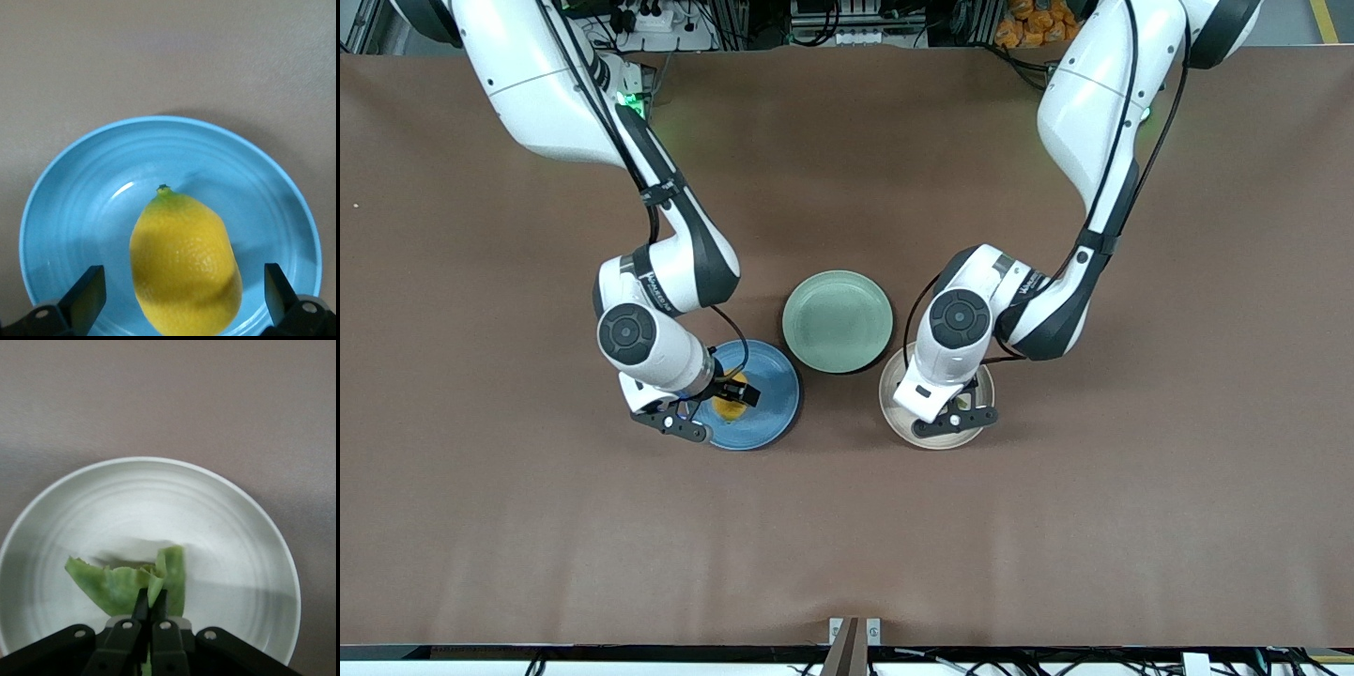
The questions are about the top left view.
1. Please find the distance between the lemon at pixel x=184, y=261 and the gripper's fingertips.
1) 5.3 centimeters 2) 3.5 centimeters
2
